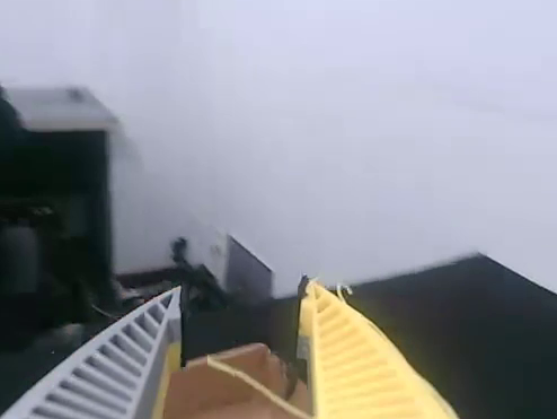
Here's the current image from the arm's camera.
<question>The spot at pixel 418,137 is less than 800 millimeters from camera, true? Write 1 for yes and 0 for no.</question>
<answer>0</answer>
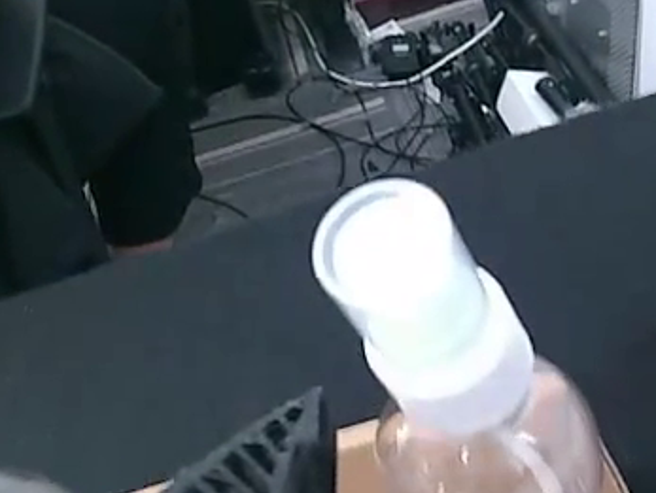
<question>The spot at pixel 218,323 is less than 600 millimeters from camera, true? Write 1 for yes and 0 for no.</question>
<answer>1</answer>
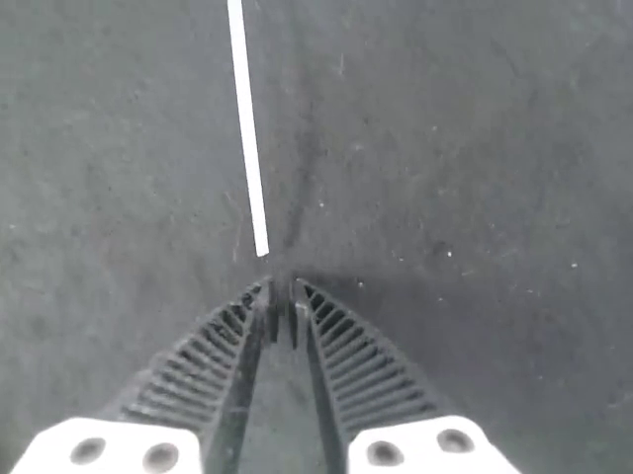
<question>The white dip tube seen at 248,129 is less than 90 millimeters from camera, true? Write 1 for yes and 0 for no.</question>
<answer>0</answer>
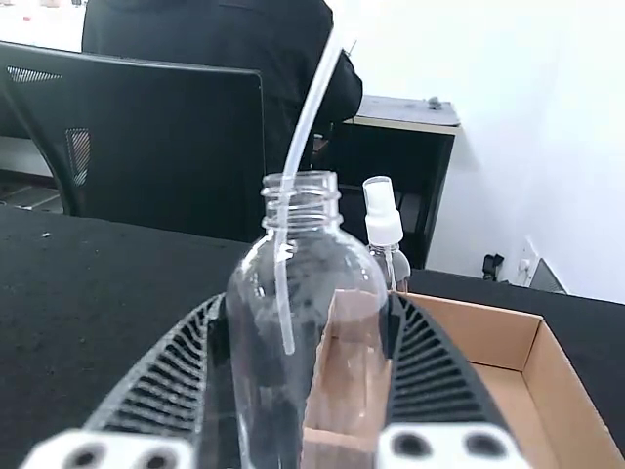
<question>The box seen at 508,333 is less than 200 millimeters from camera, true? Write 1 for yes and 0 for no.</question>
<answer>0</answer>
